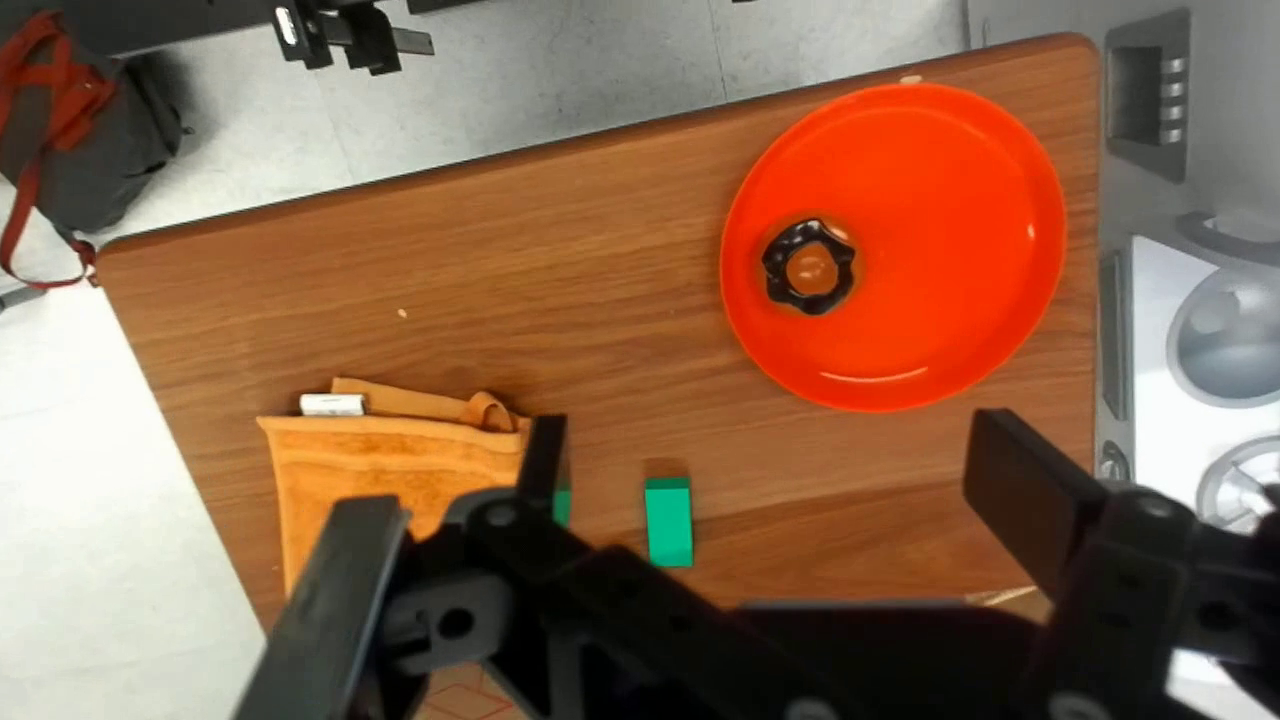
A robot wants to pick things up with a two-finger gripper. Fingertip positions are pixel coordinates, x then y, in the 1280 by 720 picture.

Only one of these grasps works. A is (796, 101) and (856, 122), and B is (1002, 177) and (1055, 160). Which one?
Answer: B

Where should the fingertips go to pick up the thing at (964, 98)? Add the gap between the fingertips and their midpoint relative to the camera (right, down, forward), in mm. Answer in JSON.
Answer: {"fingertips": [[1001, 213], [1077, 186]], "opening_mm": 40, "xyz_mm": [218, -90, 405]}

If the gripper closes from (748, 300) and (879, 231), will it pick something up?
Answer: Yes

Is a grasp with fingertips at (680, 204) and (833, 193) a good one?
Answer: No

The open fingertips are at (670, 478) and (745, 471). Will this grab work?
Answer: No

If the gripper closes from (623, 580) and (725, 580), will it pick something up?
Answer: No

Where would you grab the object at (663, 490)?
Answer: [[635, 519], [707, 518]]

